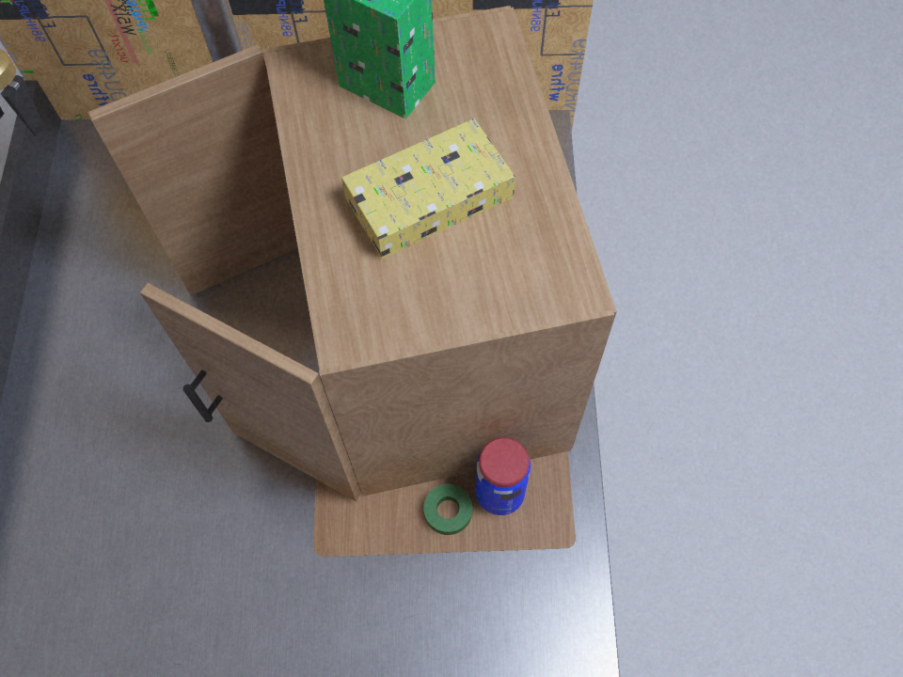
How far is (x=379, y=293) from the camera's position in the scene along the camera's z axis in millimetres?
961

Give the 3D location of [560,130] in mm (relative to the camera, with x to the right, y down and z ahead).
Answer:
(189, -361, 1591)

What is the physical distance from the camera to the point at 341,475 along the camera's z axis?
1.205m

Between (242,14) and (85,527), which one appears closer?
(85,527)

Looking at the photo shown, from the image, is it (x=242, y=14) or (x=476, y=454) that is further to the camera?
(x=242, y=14)

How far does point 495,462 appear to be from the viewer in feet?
3.872

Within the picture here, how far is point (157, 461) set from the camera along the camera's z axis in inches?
52.73

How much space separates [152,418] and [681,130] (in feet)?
6.216

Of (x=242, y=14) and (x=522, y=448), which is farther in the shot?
(x=242, y=14)

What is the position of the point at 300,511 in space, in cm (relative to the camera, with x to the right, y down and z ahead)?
(-21.5, 24.6, 130.4)

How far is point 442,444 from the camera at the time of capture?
1.188 metres

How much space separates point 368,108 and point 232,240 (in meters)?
0.414

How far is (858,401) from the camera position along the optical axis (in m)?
2.327

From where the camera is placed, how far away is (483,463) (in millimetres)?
1180

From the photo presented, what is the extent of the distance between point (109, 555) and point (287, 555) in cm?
24.9

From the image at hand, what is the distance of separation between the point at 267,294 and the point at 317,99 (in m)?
0.457

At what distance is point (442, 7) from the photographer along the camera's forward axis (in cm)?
139.4
